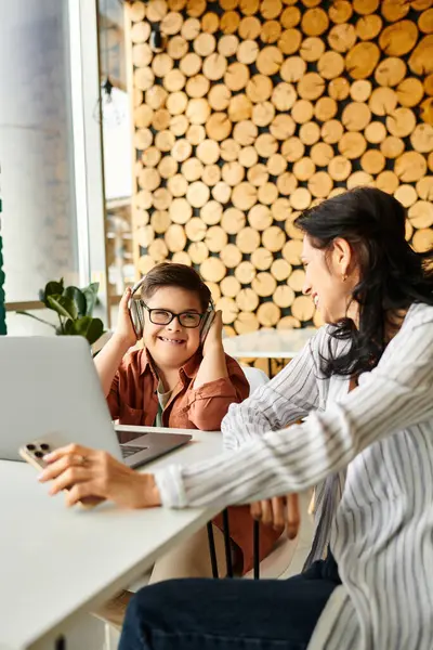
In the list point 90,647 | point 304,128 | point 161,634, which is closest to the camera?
point 161,634

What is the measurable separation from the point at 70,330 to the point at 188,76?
2.19m

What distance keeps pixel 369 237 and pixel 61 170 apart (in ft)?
10.1

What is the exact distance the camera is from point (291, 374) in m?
1.43

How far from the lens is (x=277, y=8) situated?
157 inches

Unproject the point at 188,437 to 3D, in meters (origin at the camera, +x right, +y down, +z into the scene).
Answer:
(-0.06, 0.23, 1.37)

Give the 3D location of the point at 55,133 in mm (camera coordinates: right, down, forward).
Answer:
(-917, -1090, 3859)

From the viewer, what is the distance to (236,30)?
411 centimetres

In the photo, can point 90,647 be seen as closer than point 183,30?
Yes

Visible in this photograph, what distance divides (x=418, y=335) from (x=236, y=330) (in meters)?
3.29

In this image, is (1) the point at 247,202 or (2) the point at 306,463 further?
(1) the point at 247,202

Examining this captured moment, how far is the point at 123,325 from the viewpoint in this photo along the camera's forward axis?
5.65 feet

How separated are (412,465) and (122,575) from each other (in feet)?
1.57

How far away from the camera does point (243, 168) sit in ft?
13.6

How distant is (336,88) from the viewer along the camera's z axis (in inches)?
155

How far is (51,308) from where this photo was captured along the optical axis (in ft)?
9.55

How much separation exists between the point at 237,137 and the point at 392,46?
40.1 inches

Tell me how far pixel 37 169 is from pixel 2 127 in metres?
0.31

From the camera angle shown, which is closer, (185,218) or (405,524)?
(405,524)

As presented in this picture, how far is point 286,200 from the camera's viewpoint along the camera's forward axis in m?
4.07

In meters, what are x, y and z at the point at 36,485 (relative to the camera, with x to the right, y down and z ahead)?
(-0.28, 0.25, 1.06)

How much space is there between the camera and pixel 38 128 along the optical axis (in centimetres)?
366

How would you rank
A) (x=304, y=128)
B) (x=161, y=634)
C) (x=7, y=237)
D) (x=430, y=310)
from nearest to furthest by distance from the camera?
1. (x=161, y=634)
2. (x=430, y=310)
3. (x=7, y=237)
4. (x=304, y=128)
